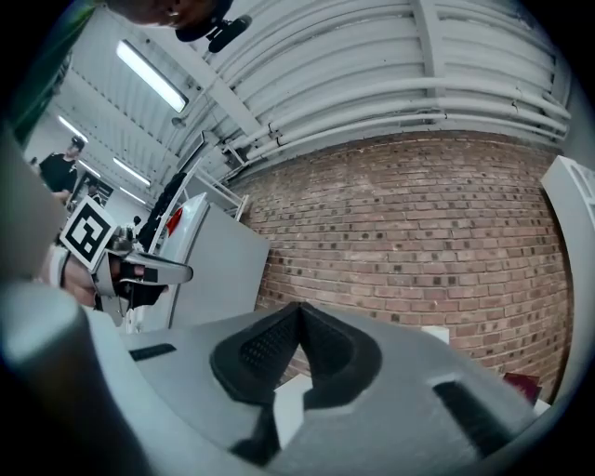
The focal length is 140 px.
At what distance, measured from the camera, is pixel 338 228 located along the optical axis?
0.863 meters

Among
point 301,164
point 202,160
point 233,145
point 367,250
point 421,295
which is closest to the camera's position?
point 421,295

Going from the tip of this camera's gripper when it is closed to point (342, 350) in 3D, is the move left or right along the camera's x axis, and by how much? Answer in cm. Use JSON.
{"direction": "right", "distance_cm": 2.9}

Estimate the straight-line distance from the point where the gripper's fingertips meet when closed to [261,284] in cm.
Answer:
95.4

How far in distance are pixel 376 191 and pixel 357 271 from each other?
535 millimetres

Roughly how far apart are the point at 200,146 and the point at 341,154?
1857mm

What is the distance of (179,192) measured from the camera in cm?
85.5

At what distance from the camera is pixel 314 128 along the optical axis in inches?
42.93

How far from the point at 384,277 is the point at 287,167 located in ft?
4.511

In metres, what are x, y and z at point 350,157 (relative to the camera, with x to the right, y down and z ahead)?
(0.438, -0.643, 1.077)

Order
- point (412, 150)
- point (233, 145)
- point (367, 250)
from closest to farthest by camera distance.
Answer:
point (367, 250) < point (412, 150) < point (233, 145)

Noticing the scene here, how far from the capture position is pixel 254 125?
144.4cm

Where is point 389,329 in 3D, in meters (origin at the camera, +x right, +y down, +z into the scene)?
(0.049, 0.053, 0.060)

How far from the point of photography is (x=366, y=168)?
0.950m

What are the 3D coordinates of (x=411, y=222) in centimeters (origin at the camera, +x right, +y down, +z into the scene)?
(61.5, -5.7, 65.3)

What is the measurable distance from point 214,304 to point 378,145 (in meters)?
1.600

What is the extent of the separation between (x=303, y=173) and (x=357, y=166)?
503 millimetres

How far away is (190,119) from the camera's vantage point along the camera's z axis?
139.9cm

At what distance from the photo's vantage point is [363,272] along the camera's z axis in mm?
683

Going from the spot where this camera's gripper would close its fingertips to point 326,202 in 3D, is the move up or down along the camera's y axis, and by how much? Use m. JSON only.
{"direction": "up", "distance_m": 0.277}

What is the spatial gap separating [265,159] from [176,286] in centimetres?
182.9

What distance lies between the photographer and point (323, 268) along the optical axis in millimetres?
804

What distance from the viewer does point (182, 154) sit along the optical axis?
2060 mm

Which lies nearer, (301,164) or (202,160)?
(202,160)

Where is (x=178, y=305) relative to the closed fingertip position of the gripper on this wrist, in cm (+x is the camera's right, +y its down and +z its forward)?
(-50.3, 25.2, 33.7)

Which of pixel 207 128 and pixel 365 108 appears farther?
pixel 207 128
